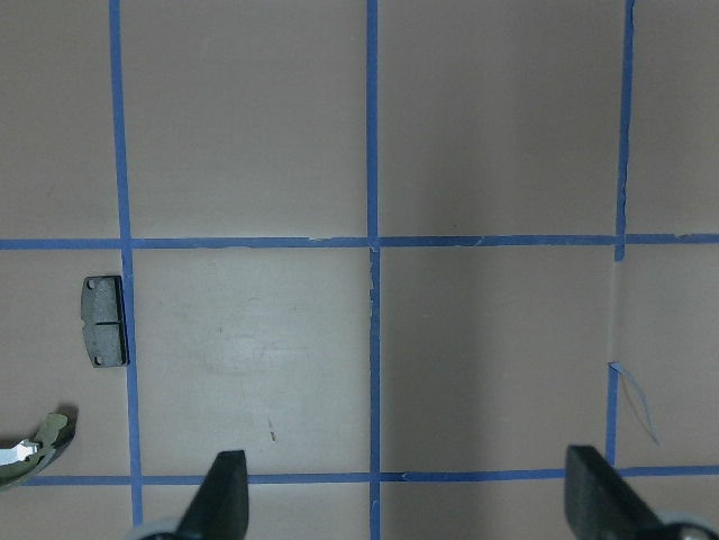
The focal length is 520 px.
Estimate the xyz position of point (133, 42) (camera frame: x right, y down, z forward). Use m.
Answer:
(-0.215, -0.215, 0.487)

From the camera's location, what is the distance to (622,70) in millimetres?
498

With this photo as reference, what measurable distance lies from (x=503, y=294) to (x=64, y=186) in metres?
0.439

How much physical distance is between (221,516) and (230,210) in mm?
411

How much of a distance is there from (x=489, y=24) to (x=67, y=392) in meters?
0.544

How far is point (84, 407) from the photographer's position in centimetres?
52.0

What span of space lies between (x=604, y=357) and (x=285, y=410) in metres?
0.326

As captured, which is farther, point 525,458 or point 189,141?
point 525,458

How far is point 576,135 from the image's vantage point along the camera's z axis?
0.504m

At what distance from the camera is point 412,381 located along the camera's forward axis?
1.718 feet

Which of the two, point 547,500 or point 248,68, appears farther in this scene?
point 547,500

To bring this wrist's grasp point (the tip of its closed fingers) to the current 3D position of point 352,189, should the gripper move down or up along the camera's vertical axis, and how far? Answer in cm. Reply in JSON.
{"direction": "up", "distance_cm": 13.7}

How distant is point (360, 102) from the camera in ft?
1.629

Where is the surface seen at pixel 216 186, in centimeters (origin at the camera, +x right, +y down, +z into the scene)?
(-14.1, -8.3, 50.2)

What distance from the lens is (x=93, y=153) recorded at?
0.497 m

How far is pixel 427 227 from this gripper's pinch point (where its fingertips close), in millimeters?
367

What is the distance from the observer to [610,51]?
496mm

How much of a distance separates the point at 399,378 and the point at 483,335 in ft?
0.310

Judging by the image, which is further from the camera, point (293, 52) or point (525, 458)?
point (525, 458)

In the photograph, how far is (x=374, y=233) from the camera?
50.9cm

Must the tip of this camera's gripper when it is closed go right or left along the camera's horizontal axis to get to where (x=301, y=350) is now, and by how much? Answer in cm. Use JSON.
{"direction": "left", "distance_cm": 7.3}

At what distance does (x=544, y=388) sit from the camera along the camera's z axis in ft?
1.729

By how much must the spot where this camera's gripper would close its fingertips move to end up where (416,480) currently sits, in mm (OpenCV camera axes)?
(43, 156, 373)

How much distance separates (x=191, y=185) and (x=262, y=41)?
0.151 meters

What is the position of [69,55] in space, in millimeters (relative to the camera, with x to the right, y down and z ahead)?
(-275, -203, 487)
